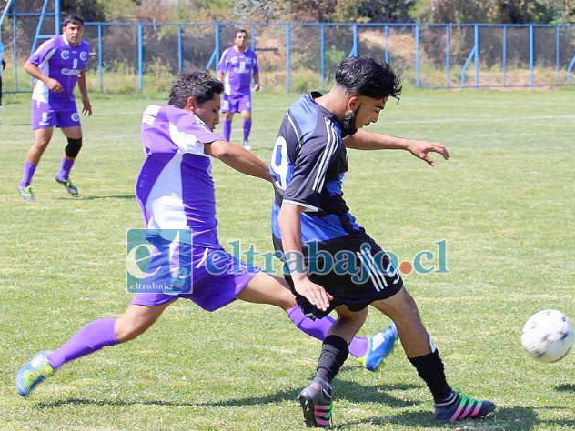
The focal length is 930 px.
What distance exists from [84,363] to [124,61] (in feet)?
96.8

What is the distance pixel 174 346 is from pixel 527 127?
1591cm

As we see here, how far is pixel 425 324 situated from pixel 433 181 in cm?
646

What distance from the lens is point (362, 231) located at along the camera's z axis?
4.01 m

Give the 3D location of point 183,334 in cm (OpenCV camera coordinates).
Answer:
(-62, 71, 554)

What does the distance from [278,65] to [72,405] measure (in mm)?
33104

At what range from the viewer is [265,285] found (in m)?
4.34

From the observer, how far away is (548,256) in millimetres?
7645

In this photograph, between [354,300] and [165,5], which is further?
[165,5]

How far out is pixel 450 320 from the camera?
5.82m

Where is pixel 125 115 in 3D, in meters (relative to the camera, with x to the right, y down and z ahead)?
(-4.11, -2.52, 23.51)

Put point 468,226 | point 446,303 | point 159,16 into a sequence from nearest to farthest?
point 446,303 → point 468,226 → point 159,16

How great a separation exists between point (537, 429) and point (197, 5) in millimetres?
57673

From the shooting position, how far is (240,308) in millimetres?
6212

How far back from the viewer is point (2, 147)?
16.1 meters

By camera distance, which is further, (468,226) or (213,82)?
(468,226)

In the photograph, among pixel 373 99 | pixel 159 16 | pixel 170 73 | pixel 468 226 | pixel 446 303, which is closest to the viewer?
pixel 373 99

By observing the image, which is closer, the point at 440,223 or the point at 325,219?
the point at 325,219

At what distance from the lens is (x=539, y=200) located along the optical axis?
10.5 m

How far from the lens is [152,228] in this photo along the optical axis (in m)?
4.39

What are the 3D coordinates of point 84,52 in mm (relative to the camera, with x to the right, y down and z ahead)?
(-2310, -1855, 10555)

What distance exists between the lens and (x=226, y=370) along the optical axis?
487 cm

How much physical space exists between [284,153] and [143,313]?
41.1 inches
